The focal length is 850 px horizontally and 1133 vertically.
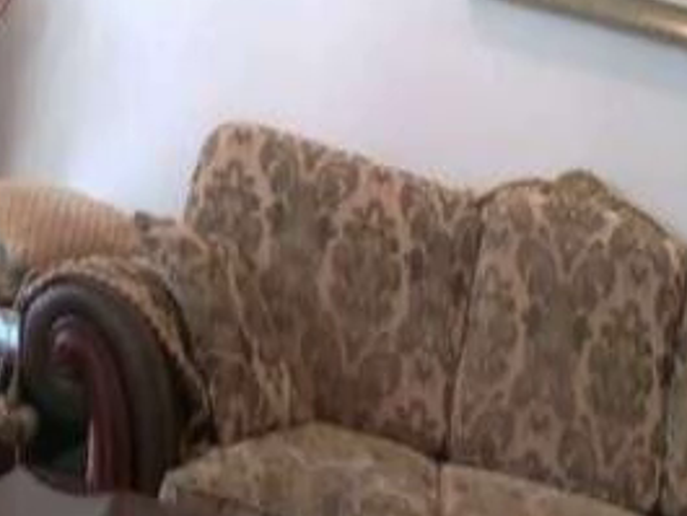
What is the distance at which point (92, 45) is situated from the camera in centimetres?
254.1

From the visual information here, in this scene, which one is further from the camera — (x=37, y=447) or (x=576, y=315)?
(x=576, y=315)

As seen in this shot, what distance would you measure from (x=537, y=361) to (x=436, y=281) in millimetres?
295

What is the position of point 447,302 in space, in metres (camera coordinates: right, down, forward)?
(0.264, 0.085, 2.142)

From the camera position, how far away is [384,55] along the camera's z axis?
246.5 cm

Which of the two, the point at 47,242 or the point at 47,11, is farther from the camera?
the point at 47,11

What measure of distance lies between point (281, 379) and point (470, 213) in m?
0.627

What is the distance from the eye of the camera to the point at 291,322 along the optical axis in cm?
212.6

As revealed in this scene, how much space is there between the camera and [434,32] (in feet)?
8.044

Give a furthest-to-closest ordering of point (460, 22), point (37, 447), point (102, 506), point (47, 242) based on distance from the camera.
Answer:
point (460, 22) → point (47, 242) → point (37, 447) → point (102, 506)

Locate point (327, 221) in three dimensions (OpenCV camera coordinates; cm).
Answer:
(-3.8, -6.7, 216.8)

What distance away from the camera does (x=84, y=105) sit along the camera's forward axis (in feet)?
8.347

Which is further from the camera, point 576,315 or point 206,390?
point 576,315

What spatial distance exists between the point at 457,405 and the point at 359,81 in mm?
789

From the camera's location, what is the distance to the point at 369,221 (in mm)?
2167

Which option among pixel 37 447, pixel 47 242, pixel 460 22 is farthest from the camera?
pixel 460 22

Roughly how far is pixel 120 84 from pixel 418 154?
88.8 centimetres

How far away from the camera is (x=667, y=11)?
2384mm

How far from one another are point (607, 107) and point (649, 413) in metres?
0.693

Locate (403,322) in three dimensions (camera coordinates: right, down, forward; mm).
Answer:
(151, 123, 2125)

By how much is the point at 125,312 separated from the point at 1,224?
22.88 inches

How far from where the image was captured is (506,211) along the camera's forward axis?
2.198 metres

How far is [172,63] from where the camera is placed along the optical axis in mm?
2519
